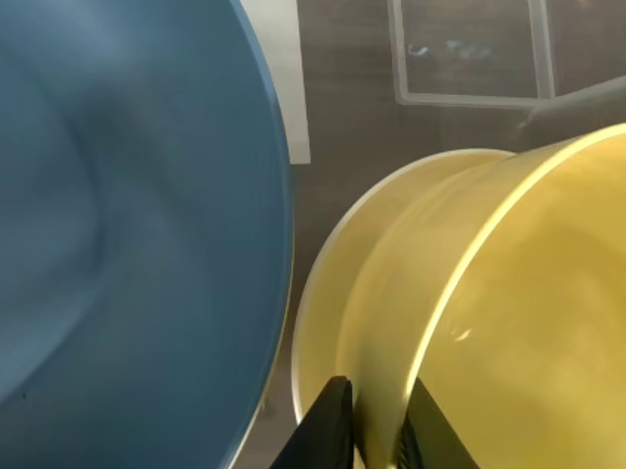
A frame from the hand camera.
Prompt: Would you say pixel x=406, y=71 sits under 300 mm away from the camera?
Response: Yes.

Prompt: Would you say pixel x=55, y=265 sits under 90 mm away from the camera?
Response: No.

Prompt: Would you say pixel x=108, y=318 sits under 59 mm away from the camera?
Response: No.

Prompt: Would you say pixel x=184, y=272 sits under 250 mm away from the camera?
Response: Yes.

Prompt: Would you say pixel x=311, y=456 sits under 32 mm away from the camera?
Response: No.

